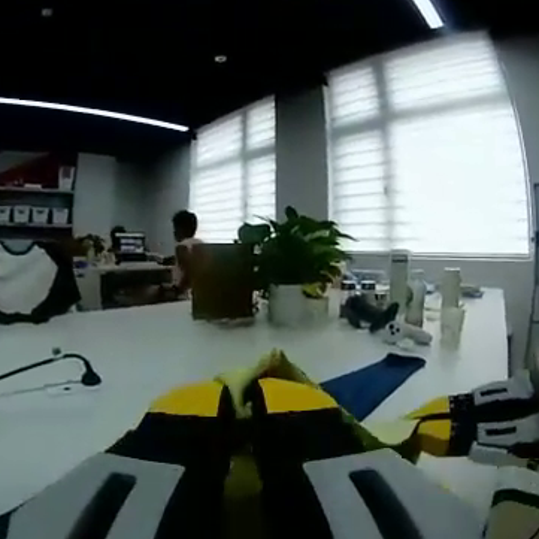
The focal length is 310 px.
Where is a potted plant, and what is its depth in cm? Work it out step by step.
Pixel: (299, 257)
Opposite edges: (285, 216), (323, 316)
Size in pixels = √((323 - 285)² + (316 - 216)²) = 107 px
True size ≈ 34.1 cm
Distance from the camera = focal length · true size / size in pixels = 310 · 34.1 / 107 = 98.8 cm
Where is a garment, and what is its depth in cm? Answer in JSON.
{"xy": [14, 287], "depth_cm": 85.9}
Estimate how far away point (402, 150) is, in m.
2.241
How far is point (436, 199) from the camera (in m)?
2.042
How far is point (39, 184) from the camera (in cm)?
414.9
